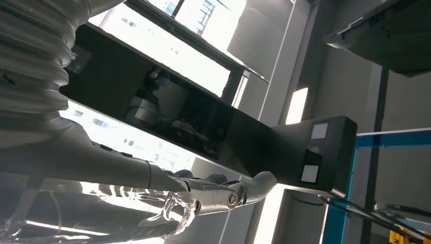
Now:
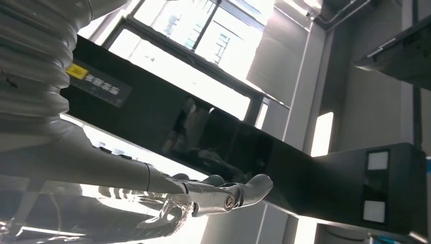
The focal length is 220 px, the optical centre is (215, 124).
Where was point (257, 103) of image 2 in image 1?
[238, 76]
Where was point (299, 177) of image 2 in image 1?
[256, 145]
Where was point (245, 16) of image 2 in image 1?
out of view
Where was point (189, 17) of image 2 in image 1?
out of view
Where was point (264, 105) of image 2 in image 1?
[244, 79]
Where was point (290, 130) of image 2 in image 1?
[269, 104]
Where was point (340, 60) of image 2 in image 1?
[322, 36]
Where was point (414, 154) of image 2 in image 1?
[347, 126]
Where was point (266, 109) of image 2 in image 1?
[246, 82]
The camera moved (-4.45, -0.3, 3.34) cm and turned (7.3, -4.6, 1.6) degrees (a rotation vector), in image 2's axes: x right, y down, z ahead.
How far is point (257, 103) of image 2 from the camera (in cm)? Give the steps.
In image 1: (238, 76)
Lens distortion: small
Corrected for the turn = (238, 76) rotated by (-7.3, 4.6, -1.6) degrees = (254, 103)
Shift in x = 254 - 257 = -3 px, too small to triangulate
Estimated depth ≈ 322.5 cm
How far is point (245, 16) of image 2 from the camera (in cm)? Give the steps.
In image 1: out of view, so can't triangulate
Estimated depth ≈ 346.9 cm
